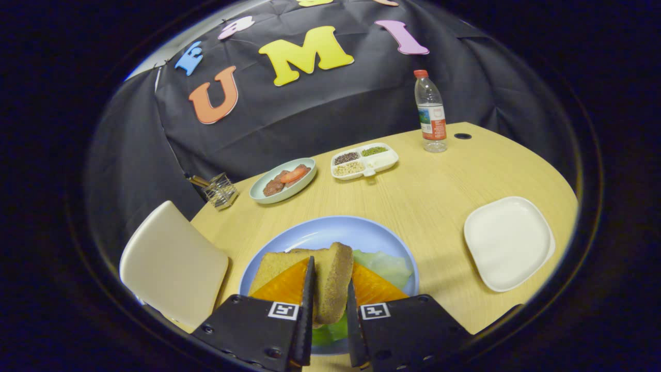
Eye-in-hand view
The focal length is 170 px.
The bread slice at x=330, y=281 is how far from the camera? [centimeters] A rough figure will do.
10

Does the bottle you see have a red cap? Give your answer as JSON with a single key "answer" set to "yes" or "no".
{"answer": "yes"}

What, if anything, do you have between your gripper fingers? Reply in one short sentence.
A piece of bread is between my gripper fingers.

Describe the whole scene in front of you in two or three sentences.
A light wooden table holds several dishes, some with food on them, along with a bottle and a white chair beside it. Two gripper jaws with orange fingers reach in from the bottom of the view. Behind the table hangs a black cloth decorated with large colorful letters.

